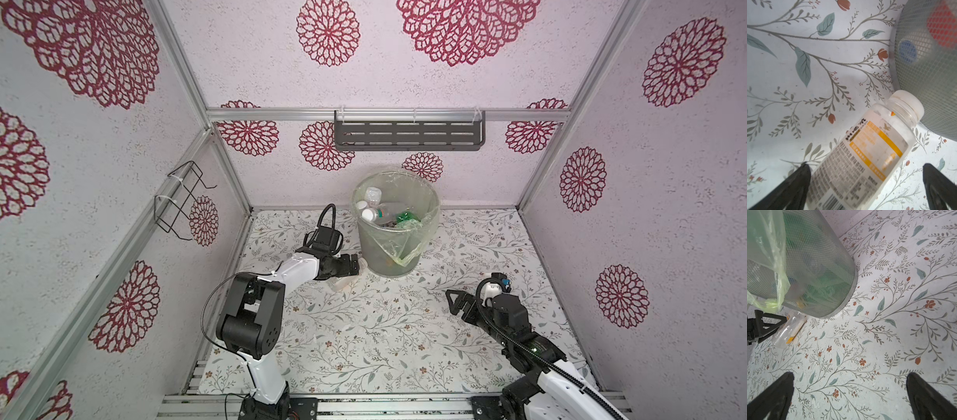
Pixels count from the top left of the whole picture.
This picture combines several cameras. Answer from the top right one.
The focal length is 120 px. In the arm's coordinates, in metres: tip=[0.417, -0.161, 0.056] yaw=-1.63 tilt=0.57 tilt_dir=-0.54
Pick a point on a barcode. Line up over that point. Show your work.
Barcode: at (834, 202)
Spot straight below the gripper: (867, 171)
Offset right in the picture ≈ -0.025 m
Offset up in the picture ≈ -0.015 m
Picture right, in the arm's axes = (cos(yaw), sin(yaw)) = (cos(-1.63), sin(-1.63)) = (-0.059, -0.998)
Picture up, in the arm's axes = (-sin(yaw), cos(yaw)) = (0.998, -0.059)
Move = offset right * picture right + offset up * picture up = -0.025 * (-0.059, -0.998) + (-0.015) * (0.998, -0.059) = (-0.013, 0.026) m
New position = tip + move = (0.417, -0.161) + (-0.013, 0.026) = (0.404, -0.135) m
Distance to move = sqrt((-0.013)^2 + 0.026^2) = 0.029 m
Lined up before moving (within 0.02 m)? 0.029 >= 0.02, so no
